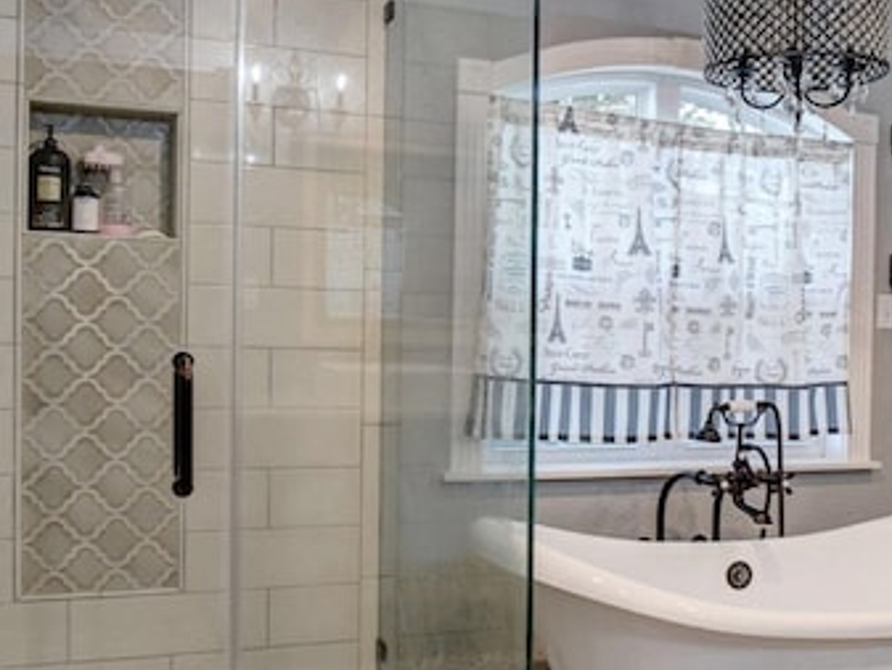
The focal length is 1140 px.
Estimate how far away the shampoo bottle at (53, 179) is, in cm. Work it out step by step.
Endpoints: (51, 127), (49, 231)
Actual span ≈ 25.4 cm
Apparent span = √((51 − 49)² + (231 − 127)²) = 104 px
Distance from the camera = focal length × actual span ÷ apparent span = 1140 × 25.4 ÷ 104 = 278.4 cm
